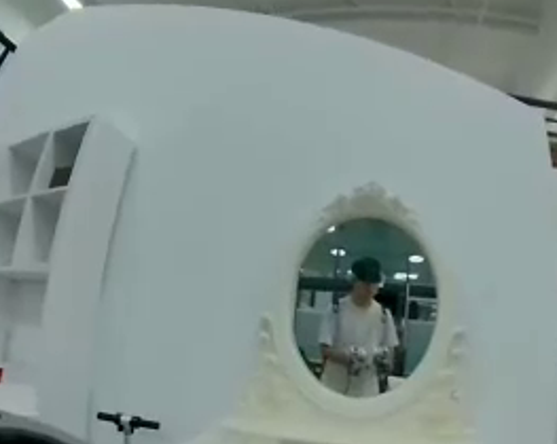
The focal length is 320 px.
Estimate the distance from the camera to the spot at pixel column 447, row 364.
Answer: 0.73 m
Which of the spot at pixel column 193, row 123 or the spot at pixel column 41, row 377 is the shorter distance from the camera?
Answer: the spot at pixel column 41, row 377
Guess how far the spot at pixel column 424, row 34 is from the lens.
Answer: 4.34 m
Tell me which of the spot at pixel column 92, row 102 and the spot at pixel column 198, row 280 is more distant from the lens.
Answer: the spot at pixel column 92, row 102
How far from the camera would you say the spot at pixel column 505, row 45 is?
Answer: 3.94 m
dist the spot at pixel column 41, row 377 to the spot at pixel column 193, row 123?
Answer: 1.12 m
